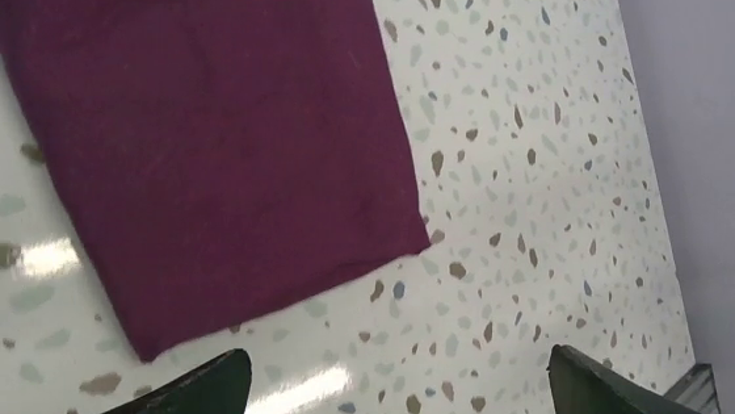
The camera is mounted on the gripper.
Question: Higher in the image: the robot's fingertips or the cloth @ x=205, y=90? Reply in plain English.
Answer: The cloth @ x=205, y=90 is higher in the image.

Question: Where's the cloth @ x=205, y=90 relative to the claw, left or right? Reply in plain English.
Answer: Left!

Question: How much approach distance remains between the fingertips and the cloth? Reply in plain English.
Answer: Roughly 21.5 centimetres.

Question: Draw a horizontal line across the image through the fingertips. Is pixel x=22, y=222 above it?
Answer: Yes.

